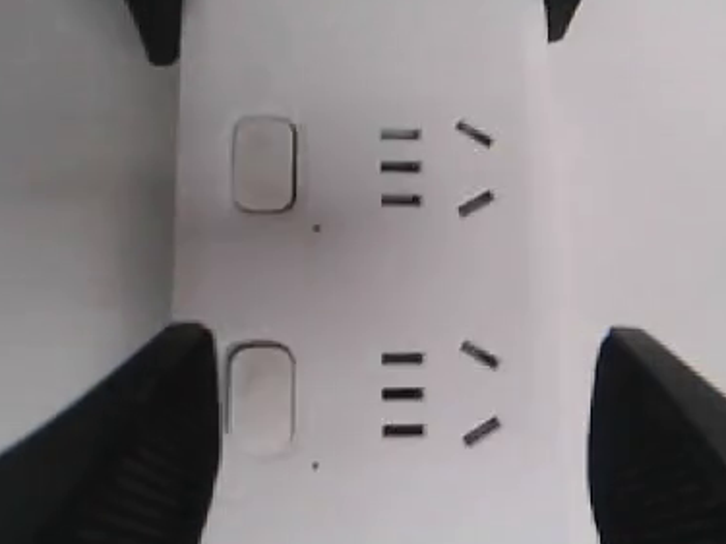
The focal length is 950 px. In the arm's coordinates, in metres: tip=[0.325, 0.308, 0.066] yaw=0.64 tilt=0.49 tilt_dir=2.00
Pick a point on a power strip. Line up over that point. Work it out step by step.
Power strip: at (361, 270)
Spot straight below the gripper: (367, 402)
Offset right in the image ≈ -0.001 m
Offset up in the image ≈ 0.023 m
Image right, in the arm's axes = (cos(yaw), sin(yaw)) = (cos(0.64), sin(0.64)) = (0.802, 0.597)
Image up, in the arm's axes = (-sin(yaw), cos(yaw)) = (-0.597, 0.802)
Move = offset right × image right + offset up × image up = -0.001 × (0.802, 0.597) + 0.023 × (-0.597, 0.802) = (-0.015, 0.018) m
Goal = tip + move = (0.325, 0.308) + (-0.015, 0.018) = (0.310, 0.326) m
Distance to move = √((-0.015)² + 0.018²) = 0.023 m
Lined up already (within 0.02 m)? 0.023 ≥ 0.02, so no
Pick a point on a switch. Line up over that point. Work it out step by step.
Switch: at (266, 140)
Spot straight below the gripper: (367, 402)
Offset right in the image ≈ -0.019 m
Offset up in the image ≈ 0.047 m
Image right, in the arm's axes = (cos(yaw), sin(yaw)) = (cos(0.64), sin(0.64)) = (0.802, 0.597)
Image up, in the arm's axes = (-sin(yaw), cos(yaw)) = (-0.597, 0.802)
Move = offset right × image right + offset up × image up = -0.019 × (0.802, 0.597) + 0.047 × (-0.597, 0.802) = (-0.043, 0.026) m
Goal = tip + move = (0.325, 0.308) + (-0.043, 0.026) = (0.282, 0.334) m
Distance to move = √((-0.043)² + 0.026²) = 0.050 m
Lined up already (within 0.02 m)? 0.050 ≥ 0.02, so no
